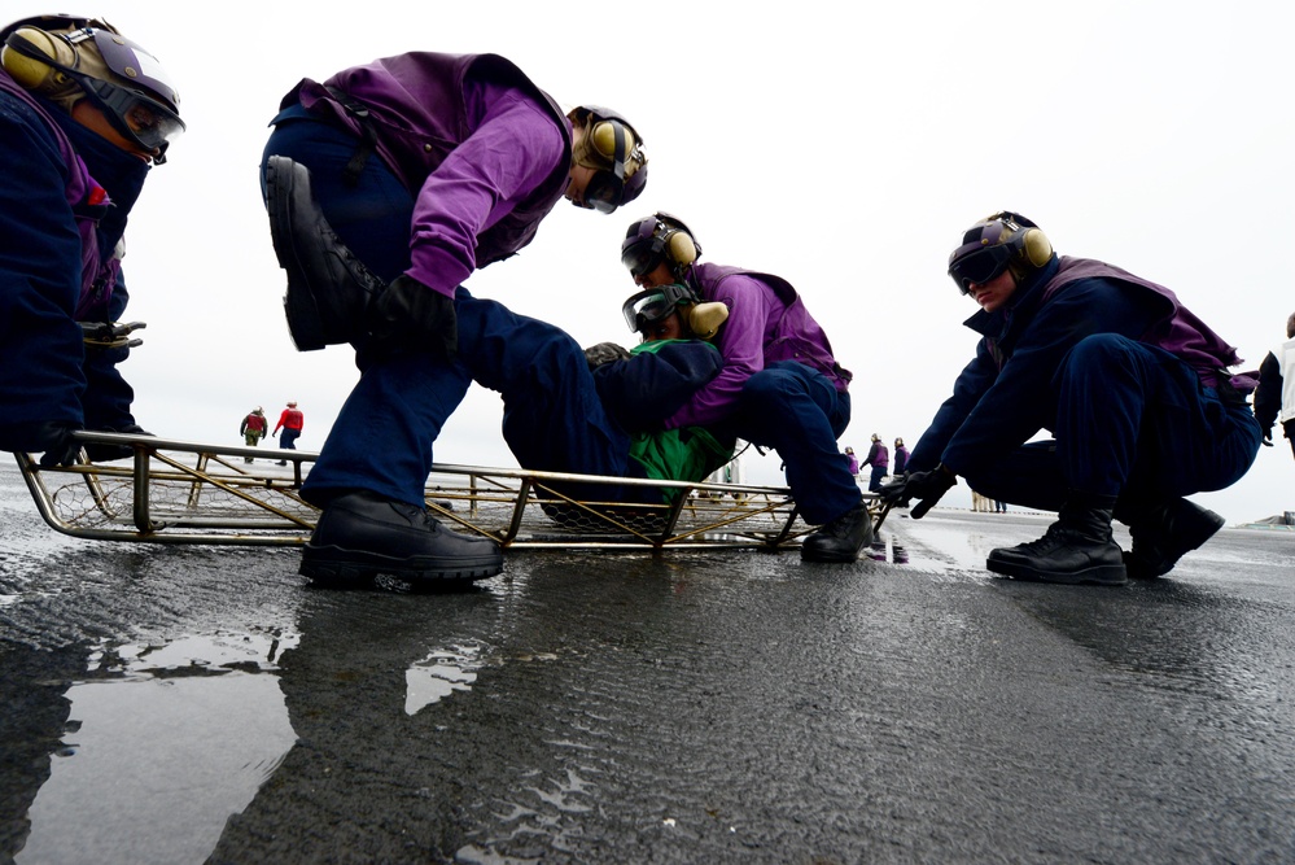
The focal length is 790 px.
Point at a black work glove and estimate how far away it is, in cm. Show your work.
Pixel: (414, 319)
Opposite edges: (372, 305), (458, 336)
Size in the image = sqrt((458 - 372)**2 + (336 - 305)**2) = 91 px
Actual size ~ 14.1 cm
Distance from the camera = focal length * actual size / size in the image = 790 * 14.1 / 91 = 122.4 cm
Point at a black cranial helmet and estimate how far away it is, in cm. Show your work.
Pixel: (609, 157)
Opposite edges: (595, 105), (621, 204)
Size in the image = sqrt((621 - 595)**2 + (204 - 105)**2) = 102 px
Actual size ~ 22.6 cm
Distance from the camera = focal length * actual size / size in the image = 790 * 22.6 / 102 = 175.0 cm
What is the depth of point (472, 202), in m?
1.255
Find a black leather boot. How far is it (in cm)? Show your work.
Pixel: (393, 545)
Opposite edges: (310, 537), (502, 558)
Size in the image = sqrt((502 - 310)**2 + (558 - 537)**2) = 193 px
Actual size ~ 28.8 cm
Distance from the camera = focal length * actual size / size in the image = 790 * 28.8 / 193 = 117.9 cm
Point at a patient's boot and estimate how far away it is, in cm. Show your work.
Pixel: (315, 262)
Opposite edges: (276, 156), (344, 340)
Size in the image = sqrt((344 - 276)**2 + (340 - 156)**2) = 196 px
Actual size ~ 31.0 cm
Distance from the camera = focal length * actual size / size in the image = 790 * 31.0 / 196 = 124.9 cm
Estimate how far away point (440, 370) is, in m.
1.380
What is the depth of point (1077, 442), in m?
1.852
